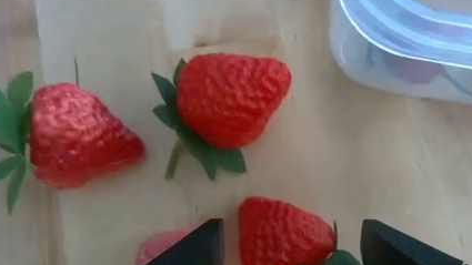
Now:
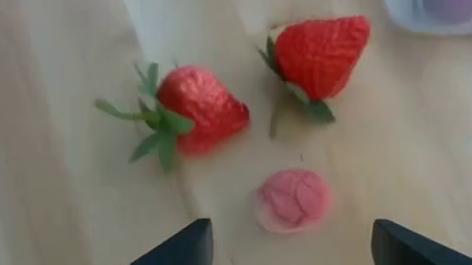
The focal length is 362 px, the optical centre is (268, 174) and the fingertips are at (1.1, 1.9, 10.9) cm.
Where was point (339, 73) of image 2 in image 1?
[245, 127]
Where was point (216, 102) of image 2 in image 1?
[82, 136]
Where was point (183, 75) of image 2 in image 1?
[47, 98]
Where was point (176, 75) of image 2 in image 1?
[40, 95]
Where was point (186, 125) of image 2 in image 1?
[39, 159]
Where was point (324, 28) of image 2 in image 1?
[232, 69]
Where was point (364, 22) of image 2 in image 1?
[283, 70]
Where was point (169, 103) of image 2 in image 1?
[28, 127]
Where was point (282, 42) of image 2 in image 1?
[183, 76]
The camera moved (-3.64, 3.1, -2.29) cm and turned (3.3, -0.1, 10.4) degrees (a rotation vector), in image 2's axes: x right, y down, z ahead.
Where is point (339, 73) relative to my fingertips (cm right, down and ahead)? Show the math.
Match in image 1: (245, 127)
Lens distortion: small
With the camera's turn undone = (245, 127) rotated by (-3.3, 0.1, -10.4) degrees = (240, 153)
Shift in x = 240 − 339 = -99 px
Pixels from centre = 240 − 268 = -28 px
Depth = (focal length × move right − pixels from centre × move ahead) ÷ shift = (362 × (-3.64) − (-28) × (-2.29)) ÷ (-99) = (-1317.68 − 64.12) ÷ (-99) = -1381.8 ÷ (-99) = 14.0 cm
Right of the camera = (x − centre x) × depth ÷ focal length = (339 − 268) × 14.0 ÷ 362 = 2.7 cm
Down from the camera = (y − centre y) × depth ÷ focal length = (73 − 174) × 14.0 ÷ 362 = -3.9 cm
Offset = (right, down, depth) − fingertips = (2.7, -3.9, 14.0) − (1.1, 1.9, 10.9) = (1.6, -5.8, 3.1) cm
Between the fingers? no
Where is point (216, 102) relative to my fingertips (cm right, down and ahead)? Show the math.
Match in image 1: (82, 136)
Lens distortion: small
With the camera's turn undone = (82, 136) rotated by (-3.3, 0.1, -10.4) degrees = (81, 191)
Shift in x = 81 − 216 = -135 px
Pixels from centre = 81 − 268 = -187 px
Depth = (focal length × move right − pixels from centre × move ahead) ÷ shift = (362 × (-3.64) − (-187) × (-2.29)) ÷ (-135) = (-1317.68 − 428.23) ÷ (-135) = -1745.91 ÷ (-135) = 12.9 cm
Right of the camera = (x − centre x) × depth ÷ focal length = (216 − 268) × 12.9 ÷ 362 = -1.9 cm
Down from the camera = (y − centre y) × depth ÷ focal length = (102 − 174) × 12.9 ÷ 362 = -2.6 cm
Offset = (right, down, depth) − fingertips = (-1.9, -2.6, 12.9) − (1.1, 1.9, 10.9) = (-3.0, -4.5, 2.0) cm
Between the fingers? no
